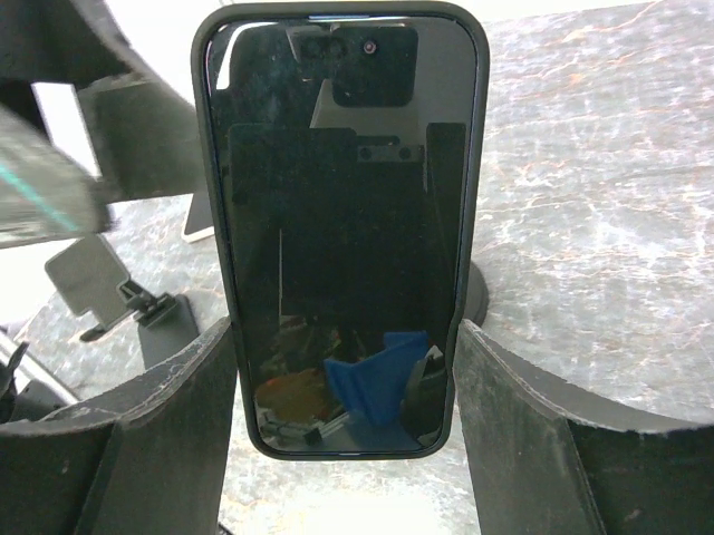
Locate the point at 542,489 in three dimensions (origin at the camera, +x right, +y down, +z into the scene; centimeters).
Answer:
(3.4, 4.0, 7.9)

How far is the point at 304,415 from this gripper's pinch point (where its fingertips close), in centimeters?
3.3

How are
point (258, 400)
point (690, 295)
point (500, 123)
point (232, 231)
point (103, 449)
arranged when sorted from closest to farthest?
point (103, 449) → point (232, 231) → point (258, 400) → point (690, 295) → point (500, 123)

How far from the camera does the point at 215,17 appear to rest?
10.4 cm

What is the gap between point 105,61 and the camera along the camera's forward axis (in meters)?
0.168

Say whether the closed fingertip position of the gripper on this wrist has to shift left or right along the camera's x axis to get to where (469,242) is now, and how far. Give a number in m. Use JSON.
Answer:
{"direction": "right", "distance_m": 0.035}

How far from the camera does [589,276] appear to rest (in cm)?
35.3

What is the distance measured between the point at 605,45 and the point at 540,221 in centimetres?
26.5

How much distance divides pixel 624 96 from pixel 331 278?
1.512ft

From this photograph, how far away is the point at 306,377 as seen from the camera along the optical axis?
0.471ft

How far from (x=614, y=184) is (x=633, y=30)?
9.31 inches

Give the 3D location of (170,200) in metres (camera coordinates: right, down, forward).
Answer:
(-0.295, -0.109, 0.692)

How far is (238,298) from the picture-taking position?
5.23 inches

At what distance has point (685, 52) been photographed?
17.56 inches

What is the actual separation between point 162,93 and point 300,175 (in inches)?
3.33

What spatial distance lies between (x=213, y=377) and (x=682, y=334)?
12.91 inches

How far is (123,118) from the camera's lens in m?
0.172

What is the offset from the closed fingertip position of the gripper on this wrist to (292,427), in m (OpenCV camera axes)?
(-0.020, 0.035, 0.002)

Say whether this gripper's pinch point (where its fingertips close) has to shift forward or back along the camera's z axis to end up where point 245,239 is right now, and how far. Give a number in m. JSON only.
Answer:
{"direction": "back", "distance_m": 0.023}

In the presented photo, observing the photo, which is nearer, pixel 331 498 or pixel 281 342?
pixel 281 342

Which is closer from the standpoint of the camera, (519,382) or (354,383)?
(519,382)

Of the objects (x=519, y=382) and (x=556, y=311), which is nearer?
(x=519, y=382)

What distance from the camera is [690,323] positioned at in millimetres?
305

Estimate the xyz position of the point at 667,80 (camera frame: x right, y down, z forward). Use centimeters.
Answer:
(31.4, -18.9, 43.4)

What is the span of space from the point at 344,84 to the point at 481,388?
0.285 ft

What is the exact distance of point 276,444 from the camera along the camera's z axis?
154mm

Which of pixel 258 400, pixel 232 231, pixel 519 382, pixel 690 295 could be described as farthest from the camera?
pixel 690 295
